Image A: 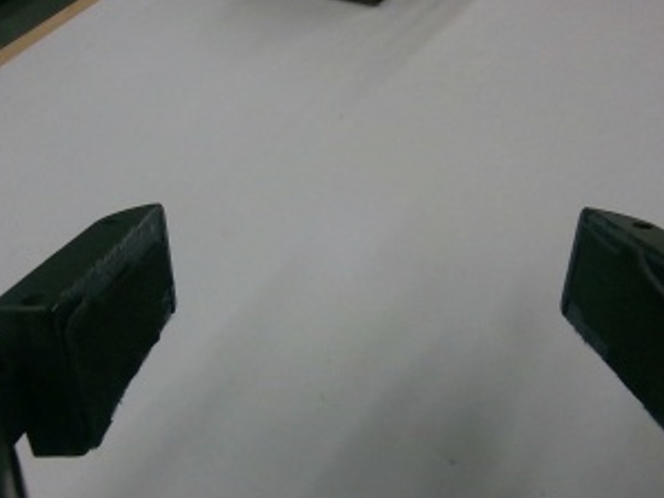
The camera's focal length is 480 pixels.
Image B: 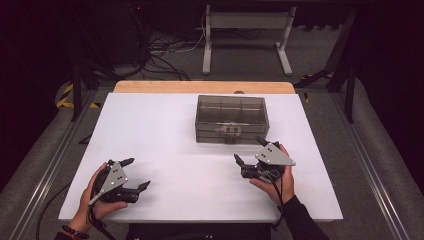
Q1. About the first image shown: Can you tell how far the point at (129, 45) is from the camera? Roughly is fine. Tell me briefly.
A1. The estimated depth of the point at (129, 45) from the camera is 0.32 m.

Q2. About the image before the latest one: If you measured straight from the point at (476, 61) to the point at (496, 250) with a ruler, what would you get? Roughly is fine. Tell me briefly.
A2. Between the point at (476, 61) and the point at (496, 250), the distance is 0.10 m.

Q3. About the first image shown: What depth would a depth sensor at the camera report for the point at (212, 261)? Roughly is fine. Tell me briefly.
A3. The point at (212, 261) lies at roughly 0.18 m from the camera.

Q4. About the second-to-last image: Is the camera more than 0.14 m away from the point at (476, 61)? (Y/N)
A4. Y.

